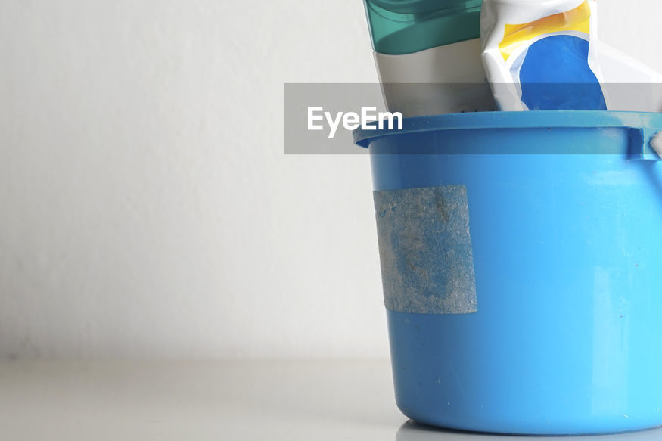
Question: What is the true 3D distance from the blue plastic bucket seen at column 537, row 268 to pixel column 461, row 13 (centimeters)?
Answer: About 13.1 cm

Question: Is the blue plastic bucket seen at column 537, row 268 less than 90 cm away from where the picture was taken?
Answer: Yes

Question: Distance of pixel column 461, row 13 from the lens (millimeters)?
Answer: About 643 mm

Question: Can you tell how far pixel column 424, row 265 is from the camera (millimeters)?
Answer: About 608 mm

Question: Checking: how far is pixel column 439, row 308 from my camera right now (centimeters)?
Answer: About 60.3 cm

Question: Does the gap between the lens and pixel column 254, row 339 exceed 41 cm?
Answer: Yes

